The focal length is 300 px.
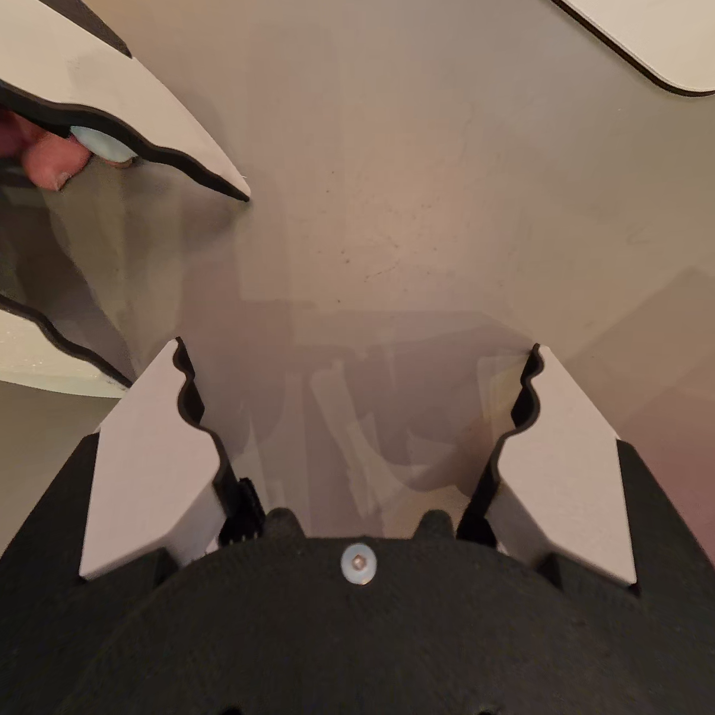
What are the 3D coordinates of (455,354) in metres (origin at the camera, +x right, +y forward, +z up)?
(0.046, 0.140, 0.001)

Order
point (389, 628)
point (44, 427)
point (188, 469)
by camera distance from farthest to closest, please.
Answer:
1. point (44, 427)
2. point (188, 469)
3. point (389, 628)

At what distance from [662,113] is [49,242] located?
12.76 inches

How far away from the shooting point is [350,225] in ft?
0.493

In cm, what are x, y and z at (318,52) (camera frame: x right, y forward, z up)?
(-2.1, 16.7, 16.9)

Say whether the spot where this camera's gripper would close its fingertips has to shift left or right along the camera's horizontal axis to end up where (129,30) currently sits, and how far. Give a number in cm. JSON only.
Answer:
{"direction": "left", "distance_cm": 12.8}

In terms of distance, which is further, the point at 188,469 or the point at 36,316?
the point at 36,316

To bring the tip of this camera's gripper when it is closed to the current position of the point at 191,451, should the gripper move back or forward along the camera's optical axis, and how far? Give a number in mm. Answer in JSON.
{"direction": "back", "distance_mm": 80}

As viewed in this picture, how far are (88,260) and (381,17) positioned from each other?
0.207m

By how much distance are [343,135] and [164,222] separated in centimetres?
10.3

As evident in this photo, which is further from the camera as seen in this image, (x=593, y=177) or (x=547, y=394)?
(x=593, y=177)

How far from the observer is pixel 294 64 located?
6.51 inches

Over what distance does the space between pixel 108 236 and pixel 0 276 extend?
5.3 centimetres

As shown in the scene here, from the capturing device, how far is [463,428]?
0.441ft

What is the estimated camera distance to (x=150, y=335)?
0.140 metres

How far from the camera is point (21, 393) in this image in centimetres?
13.5

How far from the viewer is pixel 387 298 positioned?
14.4 centimetres

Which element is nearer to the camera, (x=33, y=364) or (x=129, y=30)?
(x=33, y=364)

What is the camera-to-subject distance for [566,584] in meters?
0.051

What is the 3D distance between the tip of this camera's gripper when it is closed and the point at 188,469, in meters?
0.101

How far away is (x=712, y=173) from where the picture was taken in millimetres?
155

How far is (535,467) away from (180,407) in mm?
94

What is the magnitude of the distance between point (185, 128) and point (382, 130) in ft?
0.315

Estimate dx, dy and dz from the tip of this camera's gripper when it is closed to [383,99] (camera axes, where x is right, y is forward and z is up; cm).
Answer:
(1.4, 1.0, 12.5)

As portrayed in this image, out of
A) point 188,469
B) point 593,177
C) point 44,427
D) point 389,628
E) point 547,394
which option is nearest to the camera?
point 389,628

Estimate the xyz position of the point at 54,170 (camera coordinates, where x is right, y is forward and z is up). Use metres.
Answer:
(-0.147, 0.145, 0.091)

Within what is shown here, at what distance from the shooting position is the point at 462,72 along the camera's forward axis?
0.165 meters
